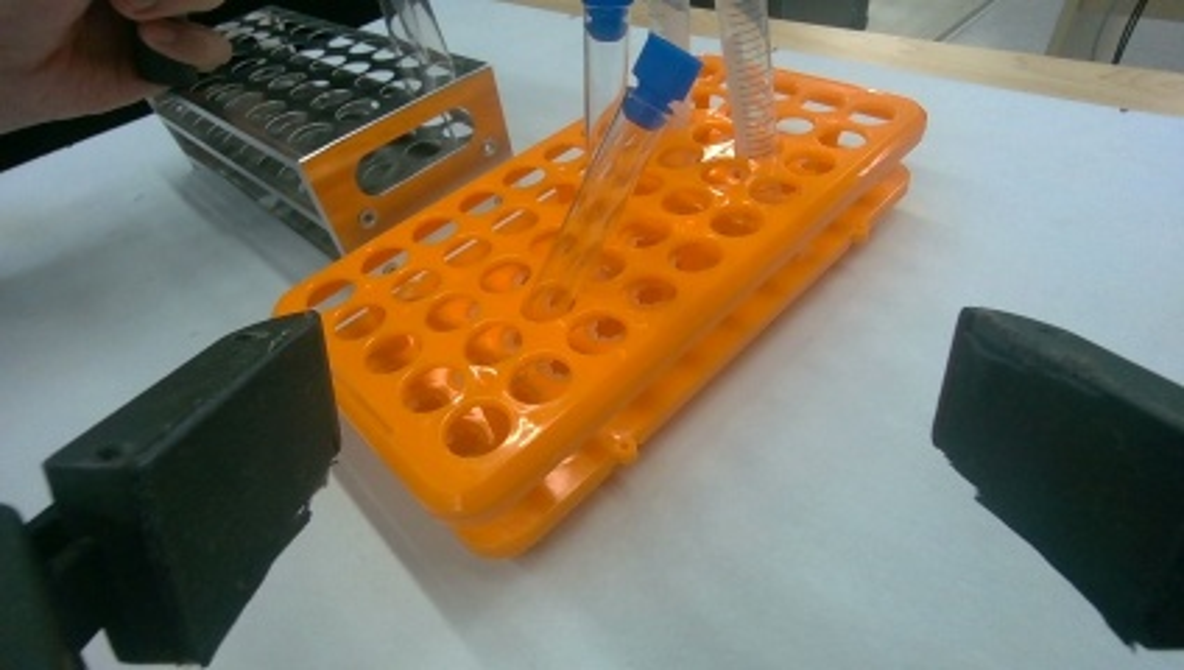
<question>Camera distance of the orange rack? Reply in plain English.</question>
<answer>About 16.6 centimetres from the camera.</answer>
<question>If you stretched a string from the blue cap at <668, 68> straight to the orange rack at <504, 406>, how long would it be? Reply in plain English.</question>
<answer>Estimated: 9.8 centimetres.</answer>
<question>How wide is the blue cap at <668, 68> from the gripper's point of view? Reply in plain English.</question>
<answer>1.4 centimetres or so.</answer>
